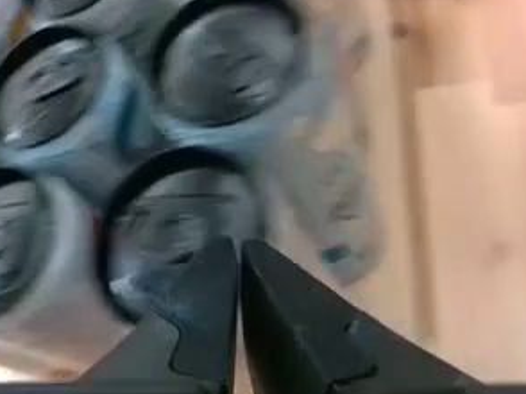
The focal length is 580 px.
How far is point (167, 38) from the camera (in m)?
0.190
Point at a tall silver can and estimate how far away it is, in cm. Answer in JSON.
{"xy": [68, 129], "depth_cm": 19.4}
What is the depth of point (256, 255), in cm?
9.5
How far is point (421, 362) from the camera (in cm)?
6.1
